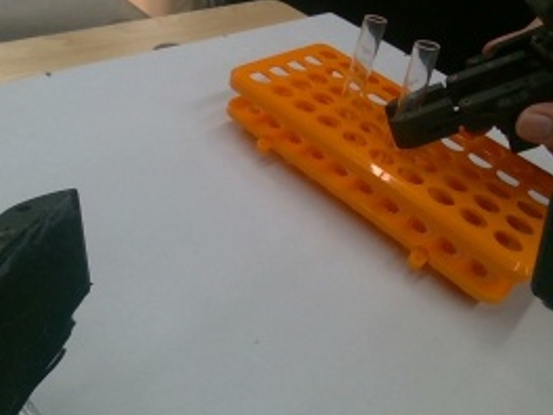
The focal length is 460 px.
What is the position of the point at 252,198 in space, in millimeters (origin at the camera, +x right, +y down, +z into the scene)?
(-17, -7, 317)

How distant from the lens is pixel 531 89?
255mm

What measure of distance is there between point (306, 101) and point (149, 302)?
18.1 cm

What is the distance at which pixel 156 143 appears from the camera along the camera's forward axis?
0.34m

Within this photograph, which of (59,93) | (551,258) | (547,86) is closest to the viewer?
(551,258)

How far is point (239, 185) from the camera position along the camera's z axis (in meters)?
0.32

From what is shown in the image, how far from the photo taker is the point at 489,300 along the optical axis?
0.28 meters

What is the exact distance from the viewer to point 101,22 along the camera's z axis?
191.6cm

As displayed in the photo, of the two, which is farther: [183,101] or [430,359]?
[183,101]

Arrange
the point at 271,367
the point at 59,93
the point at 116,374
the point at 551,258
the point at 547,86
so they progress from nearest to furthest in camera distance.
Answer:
the point at 551,258 < the point at 116,374 < the point at 271,367 < the point at 547,86 < the point at 59,93

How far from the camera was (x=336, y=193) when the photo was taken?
31.8 centimetres

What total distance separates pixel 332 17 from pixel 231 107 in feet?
1.05

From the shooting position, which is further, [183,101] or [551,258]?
[183,101]

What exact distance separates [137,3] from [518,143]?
2162 millimetres

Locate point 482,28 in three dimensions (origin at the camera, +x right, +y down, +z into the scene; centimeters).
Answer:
(47.8, -41.6, 105.6)

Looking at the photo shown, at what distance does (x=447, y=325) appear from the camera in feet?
0.90

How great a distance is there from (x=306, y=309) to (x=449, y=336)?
0.283 ft

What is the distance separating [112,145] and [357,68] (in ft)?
0.60

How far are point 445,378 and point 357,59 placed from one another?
0.20m

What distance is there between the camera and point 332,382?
0.762 ft

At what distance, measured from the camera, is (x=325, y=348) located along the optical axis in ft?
0.80

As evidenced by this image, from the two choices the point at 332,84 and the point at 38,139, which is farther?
the point at 332,84

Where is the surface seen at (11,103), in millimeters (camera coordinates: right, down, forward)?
(-199, -78, 331)
